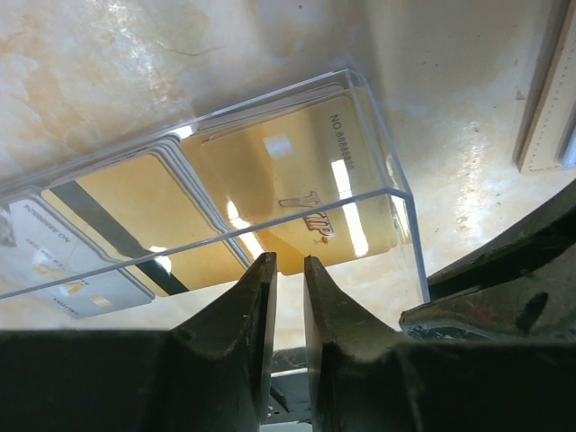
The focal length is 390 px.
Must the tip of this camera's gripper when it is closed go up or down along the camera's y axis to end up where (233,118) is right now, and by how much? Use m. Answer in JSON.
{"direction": "up", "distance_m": 0.054}

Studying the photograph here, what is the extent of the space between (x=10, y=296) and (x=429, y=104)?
0.241 metres

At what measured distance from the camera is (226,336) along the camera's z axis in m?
0.075

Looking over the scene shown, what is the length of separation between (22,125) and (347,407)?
0.151 meters

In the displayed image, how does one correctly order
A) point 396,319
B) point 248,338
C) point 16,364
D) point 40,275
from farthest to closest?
point 396,319 → point 40,275 → point 248,338 → point 16,364

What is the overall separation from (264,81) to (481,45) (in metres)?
0.072

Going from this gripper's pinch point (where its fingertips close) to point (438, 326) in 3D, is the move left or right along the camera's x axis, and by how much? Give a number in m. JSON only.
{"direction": "right", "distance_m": 0.043}

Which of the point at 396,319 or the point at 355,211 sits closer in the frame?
the point at 355,211

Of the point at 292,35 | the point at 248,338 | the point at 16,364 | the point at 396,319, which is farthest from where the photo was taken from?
the point at 396,319

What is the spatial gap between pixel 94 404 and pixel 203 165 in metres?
0.124

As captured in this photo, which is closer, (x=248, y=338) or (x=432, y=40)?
(x=248, y=338)

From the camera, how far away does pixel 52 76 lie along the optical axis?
12.9 cm

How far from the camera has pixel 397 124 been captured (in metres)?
0.148

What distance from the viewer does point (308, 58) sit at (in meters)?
0.127

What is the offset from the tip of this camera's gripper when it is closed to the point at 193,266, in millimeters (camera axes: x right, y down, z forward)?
(-47, 6, 43)

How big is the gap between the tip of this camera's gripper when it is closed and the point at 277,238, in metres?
0.026

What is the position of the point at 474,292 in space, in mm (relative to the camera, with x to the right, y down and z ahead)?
(47, 19, 98)

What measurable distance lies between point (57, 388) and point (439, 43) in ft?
0.443

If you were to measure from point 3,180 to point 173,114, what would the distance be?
3.29 inches

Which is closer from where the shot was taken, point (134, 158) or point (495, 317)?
point (495, 317)

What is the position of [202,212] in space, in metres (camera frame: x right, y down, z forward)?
(-0.036, -0.001, 0.164)

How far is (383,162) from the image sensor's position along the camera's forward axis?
148 millimetres

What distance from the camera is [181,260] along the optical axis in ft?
0.615

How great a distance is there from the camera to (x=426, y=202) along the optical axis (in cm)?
18.0

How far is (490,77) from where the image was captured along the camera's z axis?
13.4 cm

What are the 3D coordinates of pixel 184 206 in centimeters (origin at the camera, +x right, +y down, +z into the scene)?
(-4.3, -0.4, 16.2)

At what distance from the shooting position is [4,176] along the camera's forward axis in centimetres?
16.0
